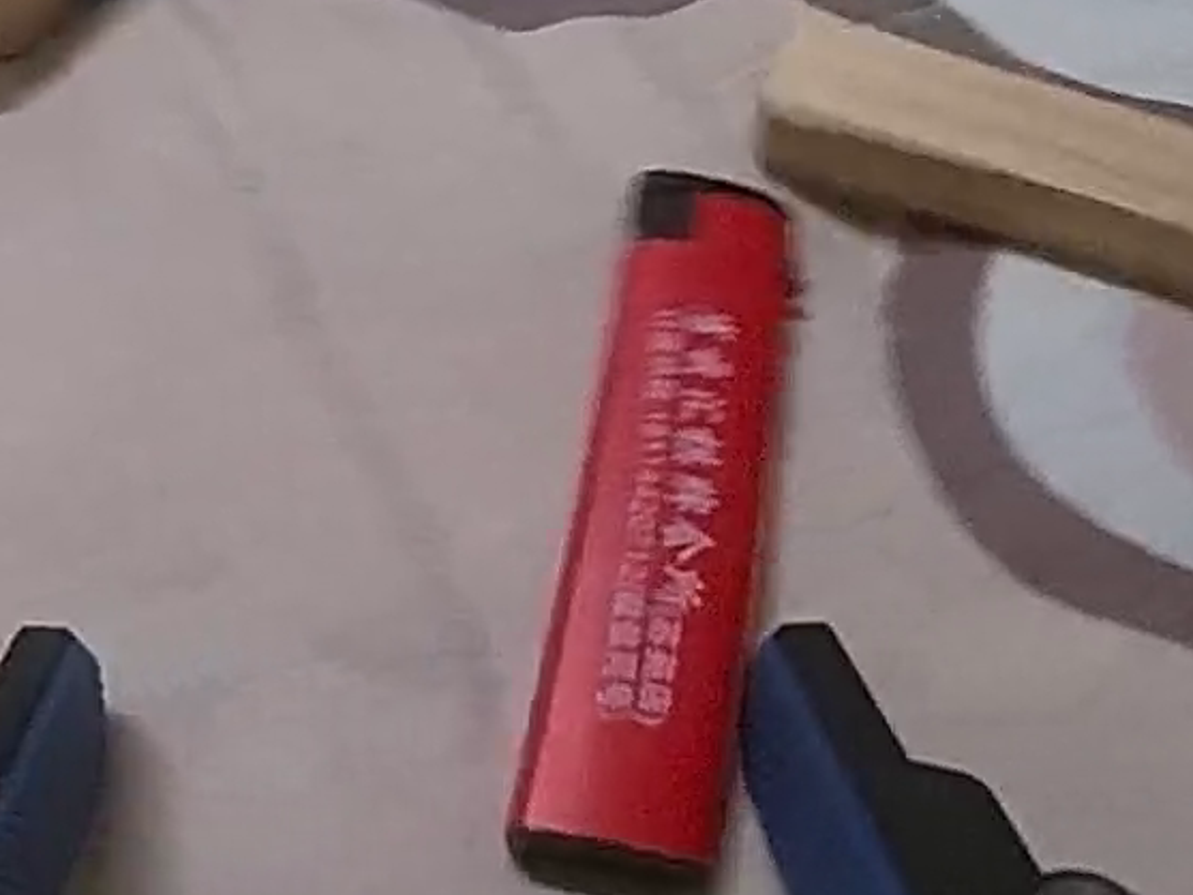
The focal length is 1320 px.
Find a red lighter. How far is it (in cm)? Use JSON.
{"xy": [622, 789], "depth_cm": 10.7}
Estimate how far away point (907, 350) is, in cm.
14.2
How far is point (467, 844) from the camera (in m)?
0.114
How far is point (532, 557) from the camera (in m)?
0.132
